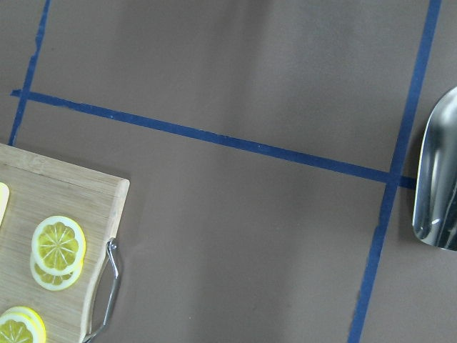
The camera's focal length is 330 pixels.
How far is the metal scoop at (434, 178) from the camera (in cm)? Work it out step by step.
True span: about 12.2 cm
Endpoints: (434, 107), (434, 245)
Span in the image = 245 - 107 = 138 px
Distance = focal length * true span / span in the image = 330 * 12.2 / 138 = 29.2 cm
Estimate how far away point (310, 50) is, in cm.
32.4
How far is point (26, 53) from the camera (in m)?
0.380
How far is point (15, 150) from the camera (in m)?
0.357
